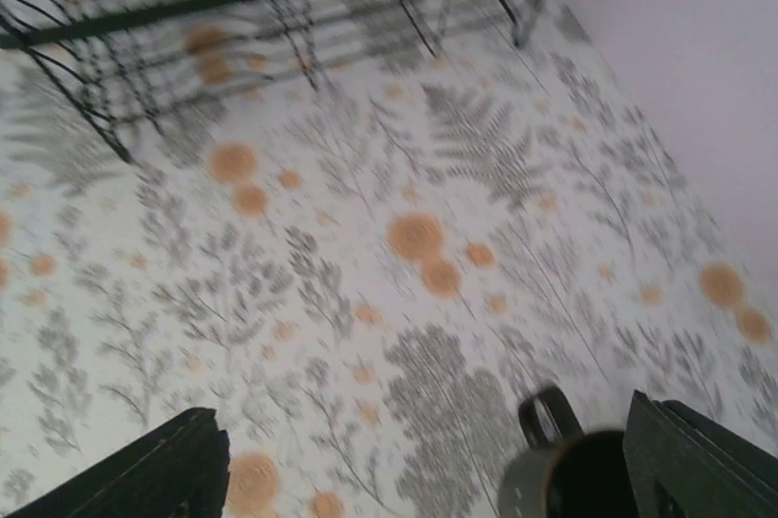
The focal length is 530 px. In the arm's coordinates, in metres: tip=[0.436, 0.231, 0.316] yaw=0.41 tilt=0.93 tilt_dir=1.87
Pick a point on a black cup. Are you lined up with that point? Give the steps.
Black cup: pixel (586, 500)
Where the gripper would land, going straight down: (380, 497)
Error right in the picture: about 0.135 m
Error up in the picture: about -0.001 m
Picture right, in the arm's axes = (cos(yaw), sin(yaw)) = (cos(0.41), sin(0.41)) = (0.917, 0.399)
Picture up, in the arm's axes = (-sin(yaw), cos(yaw)) = (-0.399, 0.917)
Move = error right * picture right + error up * picture up = 0.135 * (0.917, 0.399) + (-0.001) * (-0.399, 0.917) = (0.124, 0.053) m
Goal = tip + move = (0.436, 0.231) + (0.124, 0.053) = (0.560, 0.284) m
Distance to move = sqrt(0.124^2 + 0.053^2) = 0.135 m
Lined up (within 0.02 m)? 0.135 >= 0.02, so no
